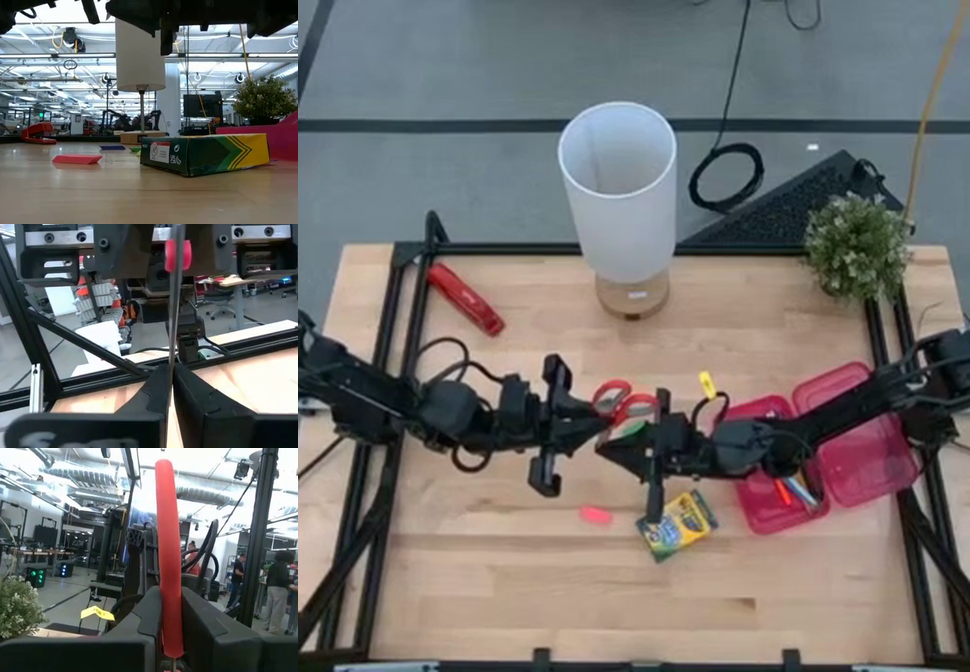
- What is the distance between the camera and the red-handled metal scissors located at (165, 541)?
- About 0.3 ft.
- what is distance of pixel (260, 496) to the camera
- About 1.9 ft.
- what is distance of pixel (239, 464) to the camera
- About 10.9 ft.
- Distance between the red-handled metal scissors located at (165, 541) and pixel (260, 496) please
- About 2.0 ft.
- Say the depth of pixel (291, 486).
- About 12.2 ft.
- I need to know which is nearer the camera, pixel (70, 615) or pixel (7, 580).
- Pixel (7, 580).
